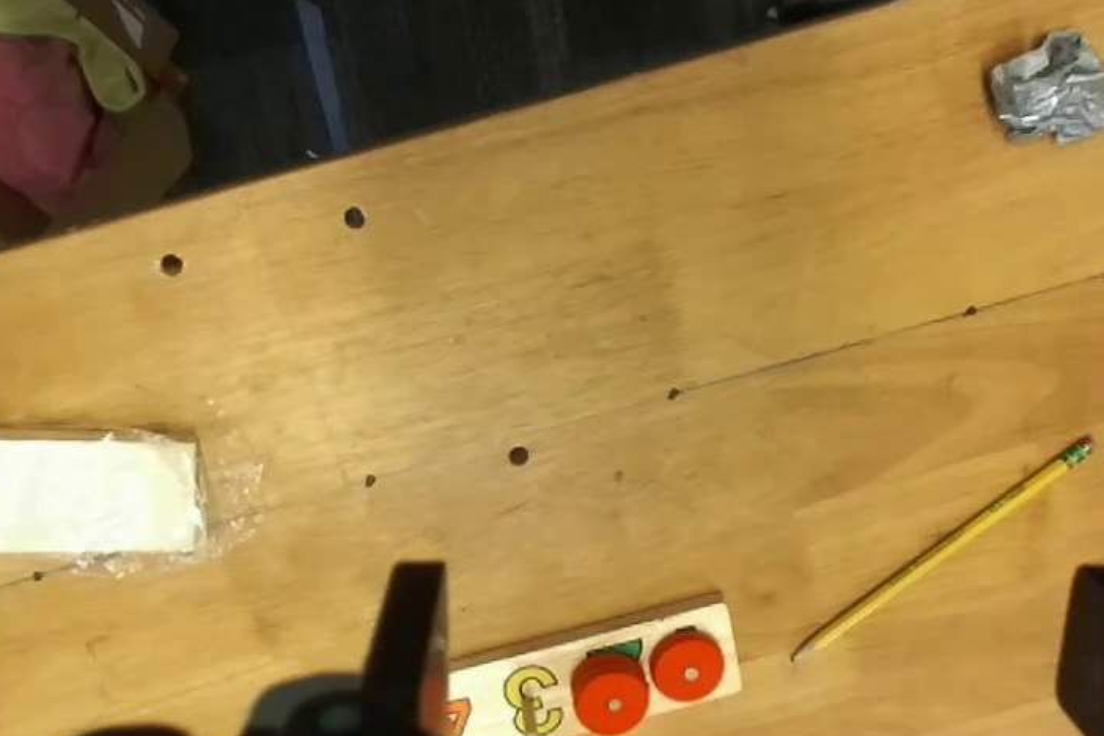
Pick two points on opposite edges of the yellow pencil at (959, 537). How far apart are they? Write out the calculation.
True size ≈ 18.2 cm
Edges: (791, 660), (1091, 442)
Size in the image = √((1091 − 791)² + (660 − 442)²) = 371 px
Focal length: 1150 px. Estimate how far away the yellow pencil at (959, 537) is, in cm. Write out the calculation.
Distance = focal length × true size ÷ size in the image = 1150 × 18.2 ÷ 371 = 56.4 cm
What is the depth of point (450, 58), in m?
1.394
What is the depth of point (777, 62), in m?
0.489
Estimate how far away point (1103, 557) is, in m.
0.593
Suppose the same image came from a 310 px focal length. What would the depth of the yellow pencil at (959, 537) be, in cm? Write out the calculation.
Distance = focal length × true size ÷ size in the image = 310 × 18.2 ÷ 371 = 15.2 cm
